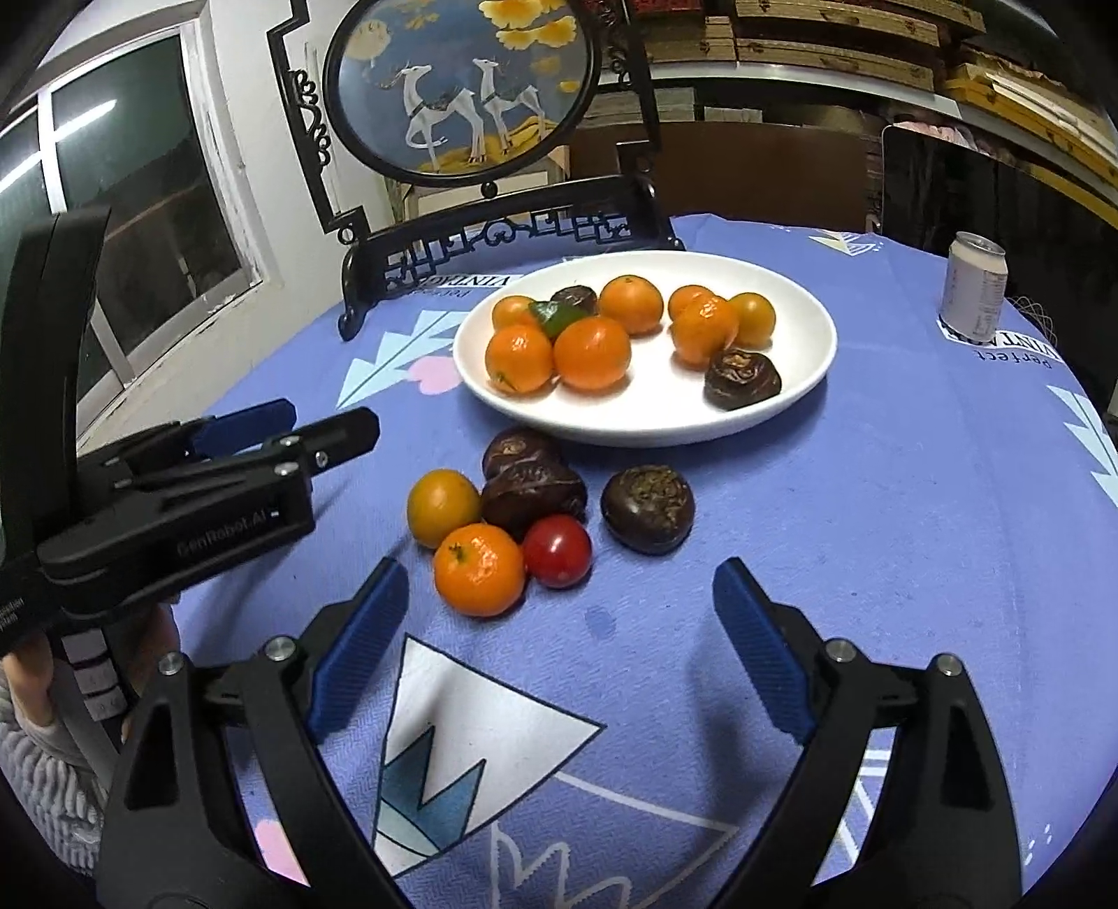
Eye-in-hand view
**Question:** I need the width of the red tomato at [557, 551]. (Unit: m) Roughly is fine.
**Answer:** Maybe 0.03m.

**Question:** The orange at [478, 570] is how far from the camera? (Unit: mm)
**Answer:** That's 155mm.

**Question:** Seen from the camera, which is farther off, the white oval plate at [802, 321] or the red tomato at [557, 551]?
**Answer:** The white oval plate is further away.

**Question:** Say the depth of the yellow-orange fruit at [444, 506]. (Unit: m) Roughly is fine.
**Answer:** The depth is 0.18m.

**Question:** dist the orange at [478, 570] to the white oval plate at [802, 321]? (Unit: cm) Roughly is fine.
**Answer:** About 26cm apart.

